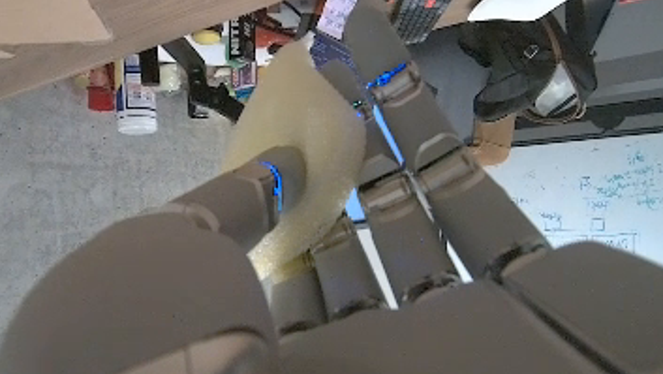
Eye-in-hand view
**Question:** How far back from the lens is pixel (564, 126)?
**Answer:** 1830 millimeters

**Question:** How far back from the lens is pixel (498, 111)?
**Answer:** 1457 millimeters

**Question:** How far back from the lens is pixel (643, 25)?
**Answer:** 1898 millimeters

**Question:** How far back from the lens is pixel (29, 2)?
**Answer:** 203 millimeters

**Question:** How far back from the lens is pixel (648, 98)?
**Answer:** 1884 millimeters

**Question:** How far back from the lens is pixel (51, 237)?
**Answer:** 1031 millimeters

